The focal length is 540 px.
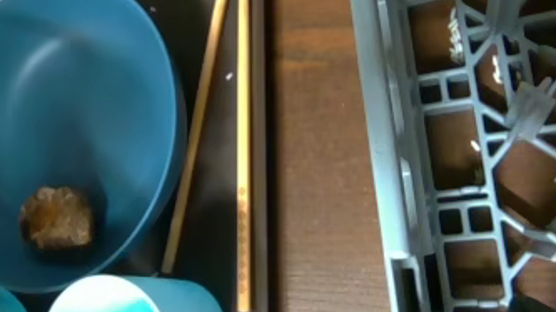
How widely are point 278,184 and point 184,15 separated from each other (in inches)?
5.16

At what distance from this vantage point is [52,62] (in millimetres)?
383

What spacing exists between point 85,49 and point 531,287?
0.310 metres

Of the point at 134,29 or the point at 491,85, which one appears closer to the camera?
the point at 491,85

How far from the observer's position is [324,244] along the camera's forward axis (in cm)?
31.2

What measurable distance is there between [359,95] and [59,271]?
0.214 metres

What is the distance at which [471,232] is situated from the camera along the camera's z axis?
0.270 metres

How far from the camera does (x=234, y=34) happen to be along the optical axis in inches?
13.55

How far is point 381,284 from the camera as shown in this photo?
301mm

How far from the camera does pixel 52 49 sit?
0.379 meters

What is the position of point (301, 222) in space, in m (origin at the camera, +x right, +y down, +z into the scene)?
(0.013, 0.039, 0.318)

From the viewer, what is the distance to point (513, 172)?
0.932 ft

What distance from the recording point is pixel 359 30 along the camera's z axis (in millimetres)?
216

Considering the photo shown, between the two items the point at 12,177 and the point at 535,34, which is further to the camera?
the point at 12,177

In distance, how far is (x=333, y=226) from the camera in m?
0.312

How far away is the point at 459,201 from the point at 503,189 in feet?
0.088

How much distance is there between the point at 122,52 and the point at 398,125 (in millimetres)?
217

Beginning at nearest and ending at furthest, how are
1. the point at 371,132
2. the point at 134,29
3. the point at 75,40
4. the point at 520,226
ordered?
the point at 371,132 < the point at 520,226 < the point at 134,29 < the point at 75,40

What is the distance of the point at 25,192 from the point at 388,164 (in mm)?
284

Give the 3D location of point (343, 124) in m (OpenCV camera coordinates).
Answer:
(0.037, -0.018, 0.318)

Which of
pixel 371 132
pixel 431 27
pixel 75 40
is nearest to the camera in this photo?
pixel 371 132

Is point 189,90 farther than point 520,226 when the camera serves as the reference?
Yes

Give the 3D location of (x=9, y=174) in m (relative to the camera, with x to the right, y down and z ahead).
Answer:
(-0.199, 0.014, 0.383)
